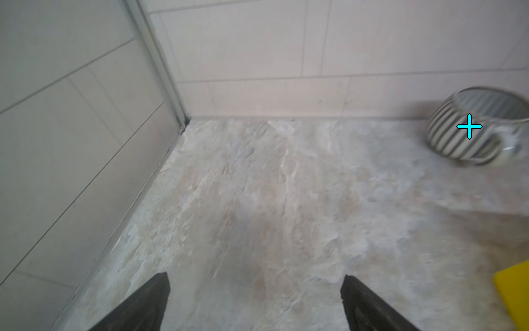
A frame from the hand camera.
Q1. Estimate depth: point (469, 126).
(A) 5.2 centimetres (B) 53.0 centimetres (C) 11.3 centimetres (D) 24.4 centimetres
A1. D

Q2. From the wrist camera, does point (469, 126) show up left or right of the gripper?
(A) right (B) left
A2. A

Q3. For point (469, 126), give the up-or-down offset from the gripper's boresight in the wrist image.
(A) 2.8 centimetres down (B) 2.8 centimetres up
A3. B

